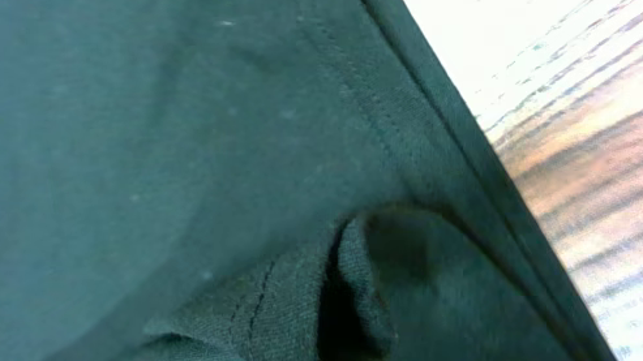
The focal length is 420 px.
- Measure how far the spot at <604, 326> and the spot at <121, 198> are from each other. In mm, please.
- Looks like 167 millimeters.
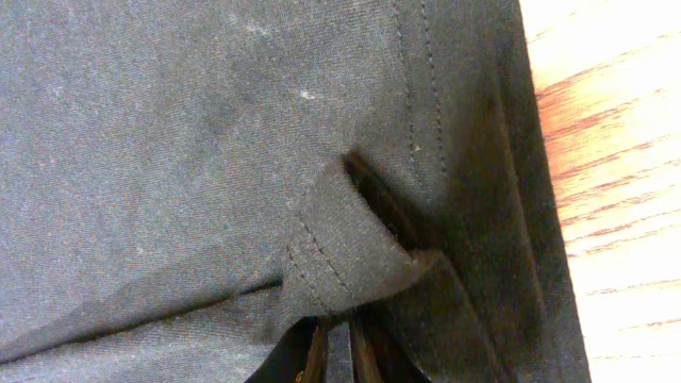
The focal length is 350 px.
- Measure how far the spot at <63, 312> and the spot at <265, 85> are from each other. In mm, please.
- Looks like 118 millimeters.
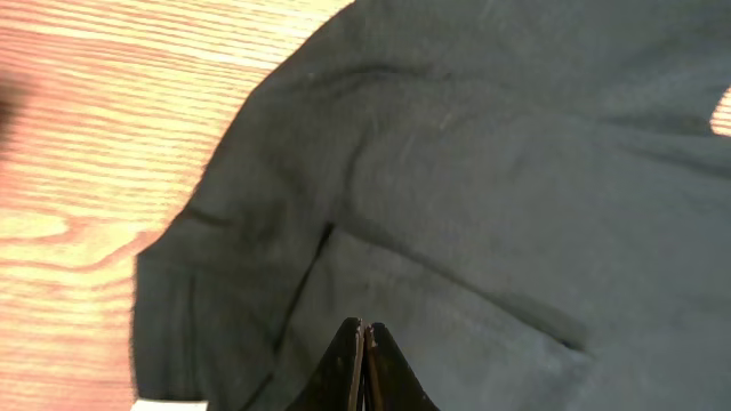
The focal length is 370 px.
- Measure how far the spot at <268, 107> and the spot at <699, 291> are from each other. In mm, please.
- Looks like 254 millimeters.
